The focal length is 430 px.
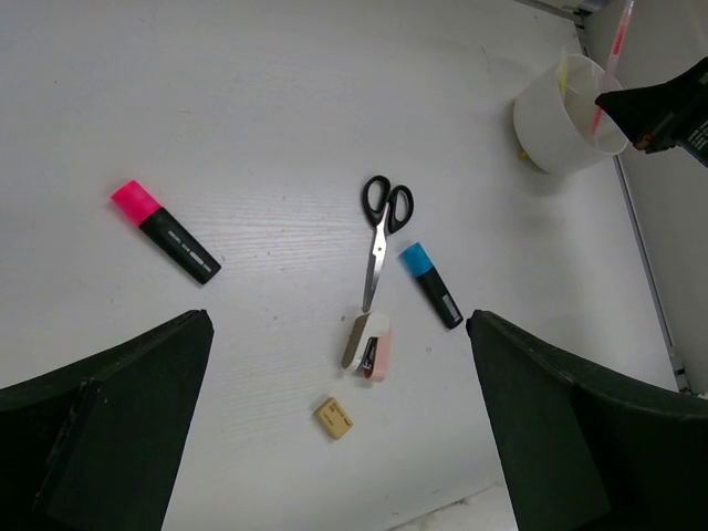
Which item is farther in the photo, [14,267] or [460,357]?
[460,357]

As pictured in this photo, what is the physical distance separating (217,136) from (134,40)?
0.115m

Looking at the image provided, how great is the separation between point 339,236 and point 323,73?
0.196 metres

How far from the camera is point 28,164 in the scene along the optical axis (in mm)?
343

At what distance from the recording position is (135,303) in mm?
356

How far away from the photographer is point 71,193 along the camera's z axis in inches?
13.85

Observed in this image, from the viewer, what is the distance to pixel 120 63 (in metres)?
0.394

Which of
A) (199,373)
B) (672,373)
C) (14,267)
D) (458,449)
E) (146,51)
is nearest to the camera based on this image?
(199,373)

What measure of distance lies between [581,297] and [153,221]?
1.852 ft

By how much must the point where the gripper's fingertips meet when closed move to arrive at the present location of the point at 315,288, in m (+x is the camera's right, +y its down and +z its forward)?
(-0.035, 0.000, 0.284)

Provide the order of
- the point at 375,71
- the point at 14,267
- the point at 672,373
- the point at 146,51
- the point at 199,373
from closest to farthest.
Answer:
the point at 199,373, the point at 14,267, the point at 146,51, the point at 375,71, the point at 672,373

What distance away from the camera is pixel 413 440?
44.5 cm

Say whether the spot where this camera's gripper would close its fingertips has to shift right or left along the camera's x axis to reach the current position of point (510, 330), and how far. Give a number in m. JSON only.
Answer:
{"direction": "right", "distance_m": 0.048}

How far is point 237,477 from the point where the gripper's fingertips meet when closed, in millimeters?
281

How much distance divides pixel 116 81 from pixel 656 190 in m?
0.834

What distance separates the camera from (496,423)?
0.410 ft

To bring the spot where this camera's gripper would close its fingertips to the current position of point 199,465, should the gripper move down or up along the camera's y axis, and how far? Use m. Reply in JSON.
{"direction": "down", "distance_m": 0.142}

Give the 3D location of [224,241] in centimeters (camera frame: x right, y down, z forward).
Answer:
(-12.4, -2.8, 40.1)

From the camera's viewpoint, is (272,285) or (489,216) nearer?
(272,285)

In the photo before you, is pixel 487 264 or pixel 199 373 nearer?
pixel 199 373

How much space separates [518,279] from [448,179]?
6.31 inches

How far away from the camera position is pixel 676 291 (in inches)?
28.98

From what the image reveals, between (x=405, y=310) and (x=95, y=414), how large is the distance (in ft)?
1.332

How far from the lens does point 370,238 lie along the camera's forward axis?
1.560 ft

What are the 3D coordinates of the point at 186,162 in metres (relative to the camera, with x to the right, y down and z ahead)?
(-0.159, -0.102, 0.402)

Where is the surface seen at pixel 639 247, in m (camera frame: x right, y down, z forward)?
(0.476, -0.041, 0.722)

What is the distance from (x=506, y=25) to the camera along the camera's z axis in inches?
27.05
